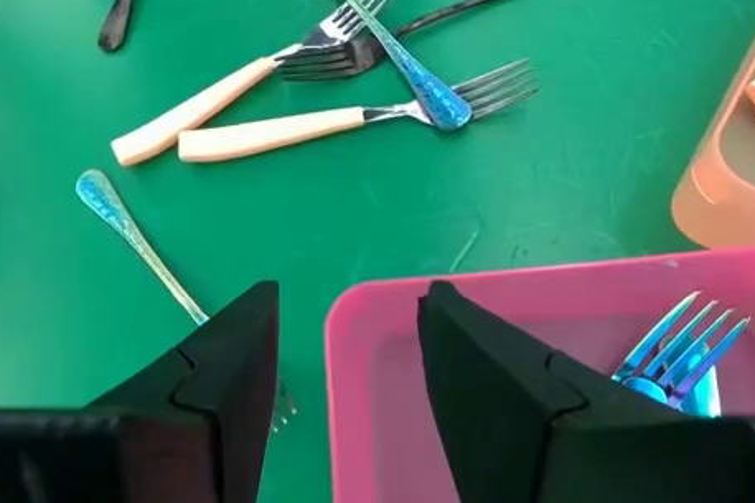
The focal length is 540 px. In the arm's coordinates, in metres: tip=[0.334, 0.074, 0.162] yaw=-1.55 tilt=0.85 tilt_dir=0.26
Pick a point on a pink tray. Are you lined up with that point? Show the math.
Pink tray: pixel (586, 307)
Where the gripper would land, going straight down: (411, 403)
Gap right in the image ≈ 0.079 m
Gap up in the image ≈ 0.034 m
Image right, in the arm's axes = (cos(yaw), sin(yaw)) = (cos(-1.55), sin(-1.55)) = (0.021, -1.000)
Image up, in the arm's axes = (-sin(yaw), cos(yaw)) = (1.000, 0.021)
Move = gap right × image right + gap up × image up = 0.079 × (0.021, -1.000) + 0.034 × (1.000, 0.021) = (0.036, -0.078) m
Target = tip + move = (0.334, 0.074) + (0.036, -0.078) = (0.370, -0.004) m
Distance to move = √(0.036² + (-0.078)²) = 0.086 m
Lined up (within 0.02 m)? 0.086 ≥ 0.02, so no
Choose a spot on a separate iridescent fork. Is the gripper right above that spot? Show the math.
Separate iridescent fork: pixel (684, 357)
Where the gripper would land, going straight down: (411, 403)
Gap right in the image ≈ 0.112 m
Gap up in the image ≈ 0.013 m
Image right, in the arm's axes = (cos(yaw), sin(yaw)) = (cos(-1.55), sin(-1.55)) = (0.021, -1.000)
Image up, in the arm's axes = (-sin(yaw), cos(yaw)) = (1.000, 0.021)
Move = gap right × image right + gap up × image up = 0.112 × (0.021, -1.000) + 0.013 × (1.000, 0.021) = (0.015, -0.112) m
Target = tip + move = (0.334, 0.074) + (0.015, -0.112) = (0.349, -0.038) m
Distance to move = √(0.015² + (-0.112)²) = 0.113 m
Lined up (within 0.02 m)? 0.113 ≥ 0.02, so no
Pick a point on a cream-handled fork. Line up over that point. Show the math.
Cream-handled fork: pixel (154, 136)
Where the gripper would land, going straight down: (411, 403)
Gap right in the image ≈ -0.139 m
Gap up in the image ≈ 0.155 m
Image right, in the arm's axes = (cos(yaw), sin(yaw)) = (cos(-1.55), sin(-1.55)) = (0.021, -1.000)
Image up, in the arm's axes = (-sin(yaw), cos(yaw)) = (1.000, 0.021)
Move = gap right × image right + gap up × image up = -0.139 × (0.021, -1.000) + 0.155 × (1.000, 0.021) = (0.152, 0.142) m
Target = tip + move = (0.334, 0.074) + (0.152, 0.142) = (0.486, 0.216) m
Distance to move = √(0.152² + 0.142²) = 0.208 m
Lined up already (within 0.02 m)? 0.208 ≥ 0.02, so no
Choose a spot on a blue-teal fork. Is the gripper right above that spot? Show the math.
Blue-teal fork: pixel (447, 109)
Where the gripper would land, going straight down: (411, 403)
Gap right in the image ≈ 0.034 m
Gap up in the image ≈ 0.149 m
Image right, in the arm's axes = (cos(yaw), sin(yaw)) = (cos(-1.55), sin(-1.55)) = (0.021, -1.000)
Image up, in the arm's axes = (-sin(yaw), cos(yaw)) = (1.000, 0.021)
Move = gap right × image right + gap up × image up = 0.034 × (0.021, -1.000) + 0.149 × (1.000, 0.021) = (0.150, -0.031) m
Target = tip + move = (0.334, 0.074) + (0.150, -0.031) = (0.484, 0.043) m
Distance to move = √(0.150² + (-0.031)²) = 0.153 m
Lined up (within 0.02 m)? 0.153 ≥ 0.02, so no
